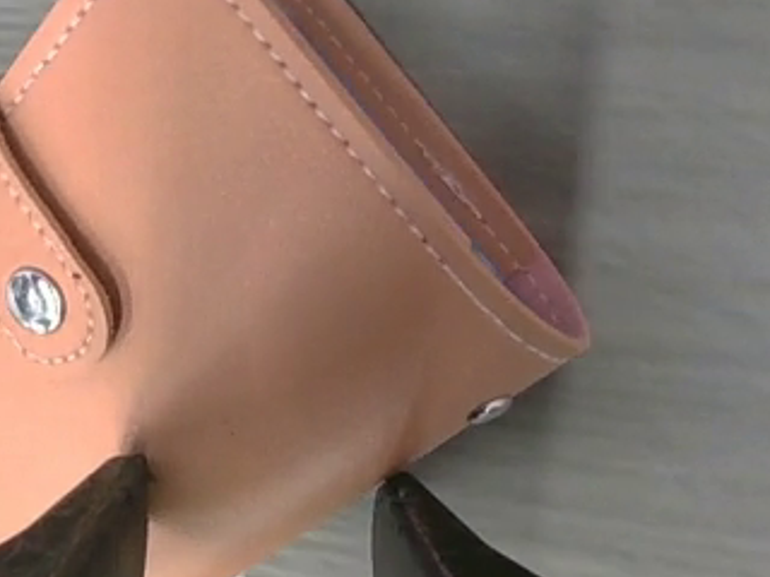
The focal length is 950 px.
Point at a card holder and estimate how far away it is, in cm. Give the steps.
Pixel: (203, 244)
Edge pixels: (0, 80), (339, 509)
Size in the image = sqrt((339 - 0)^2 + (509 - 80)^2) = 547 px
Real size ≈ 7.5 cm
Distance from the camera = focal length * real size / size in the image = 950 * 7.5 / 547 = 13.0 cm
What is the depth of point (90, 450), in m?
0.145
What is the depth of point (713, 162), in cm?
12.0
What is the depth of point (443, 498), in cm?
15.2
